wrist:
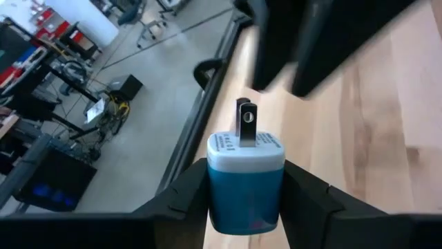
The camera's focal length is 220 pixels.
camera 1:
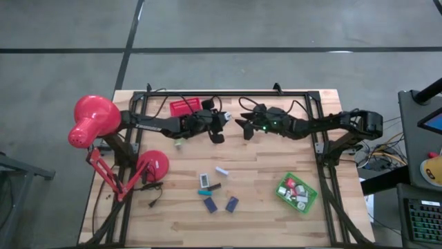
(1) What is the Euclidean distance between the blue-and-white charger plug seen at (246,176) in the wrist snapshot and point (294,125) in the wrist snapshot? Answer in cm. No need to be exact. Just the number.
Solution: 24
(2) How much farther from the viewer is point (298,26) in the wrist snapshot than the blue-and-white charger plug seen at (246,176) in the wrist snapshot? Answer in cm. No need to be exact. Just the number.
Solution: 8
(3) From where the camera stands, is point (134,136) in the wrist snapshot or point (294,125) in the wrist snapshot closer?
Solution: point (294,125) in the wrist snapshot
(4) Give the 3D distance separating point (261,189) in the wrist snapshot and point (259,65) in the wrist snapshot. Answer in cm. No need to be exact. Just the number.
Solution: 9
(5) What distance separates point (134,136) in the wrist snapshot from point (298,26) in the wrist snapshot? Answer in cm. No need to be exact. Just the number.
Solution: 249
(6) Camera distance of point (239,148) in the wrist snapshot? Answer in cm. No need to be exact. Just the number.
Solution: 8
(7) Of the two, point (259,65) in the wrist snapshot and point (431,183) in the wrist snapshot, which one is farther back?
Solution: point (431,183) in the wrist snapshot
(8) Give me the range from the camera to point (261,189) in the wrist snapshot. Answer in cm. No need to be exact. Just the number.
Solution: 8
